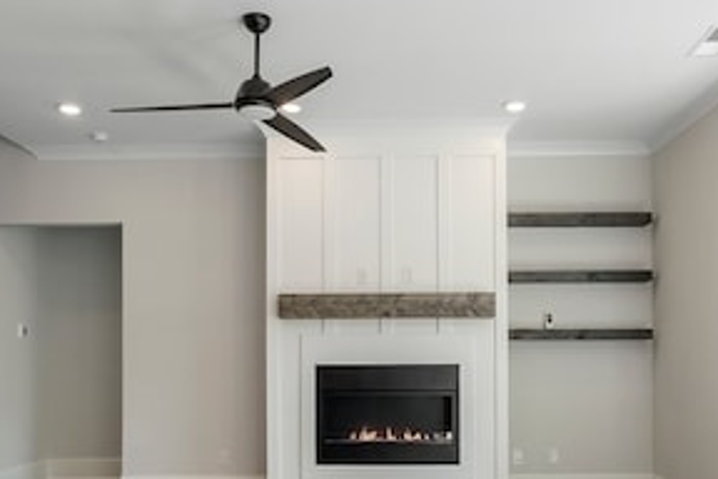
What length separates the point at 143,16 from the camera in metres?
3.86

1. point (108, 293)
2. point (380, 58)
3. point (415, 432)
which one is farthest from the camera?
point (108, 293)

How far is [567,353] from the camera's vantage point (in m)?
5.58

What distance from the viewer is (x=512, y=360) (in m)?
5.60

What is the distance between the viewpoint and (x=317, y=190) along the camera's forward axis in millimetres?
5445

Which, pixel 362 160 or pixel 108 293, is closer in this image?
pixel 362 160

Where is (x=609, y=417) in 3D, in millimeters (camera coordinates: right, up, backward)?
(2032, -1447, -5482)

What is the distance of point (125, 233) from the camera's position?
6.07 metres

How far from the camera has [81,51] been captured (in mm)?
4311

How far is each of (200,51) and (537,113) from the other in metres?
2.36

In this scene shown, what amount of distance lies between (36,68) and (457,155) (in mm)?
2815

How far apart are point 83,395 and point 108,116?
271 centimetres

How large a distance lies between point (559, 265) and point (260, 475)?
9.76 ft

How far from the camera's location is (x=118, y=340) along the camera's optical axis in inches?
264

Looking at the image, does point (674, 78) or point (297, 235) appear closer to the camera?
point (674, 78)

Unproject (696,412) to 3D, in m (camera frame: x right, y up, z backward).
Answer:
(2.36, -1.21, -4.71)

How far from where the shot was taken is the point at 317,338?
17.4 feet

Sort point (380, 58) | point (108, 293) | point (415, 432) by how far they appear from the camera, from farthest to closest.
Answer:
point (108, 293) → point (415, 432) → point (380, 58)

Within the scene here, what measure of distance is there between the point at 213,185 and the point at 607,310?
133 inches

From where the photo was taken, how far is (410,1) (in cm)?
366

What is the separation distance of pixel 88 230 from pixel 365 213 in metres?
2.99

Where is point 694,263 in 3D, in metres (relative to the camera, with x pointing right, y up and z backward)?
(2.36, -0.18, -4.89)

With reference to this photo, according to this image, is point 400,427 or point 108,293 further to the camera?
point 108,293
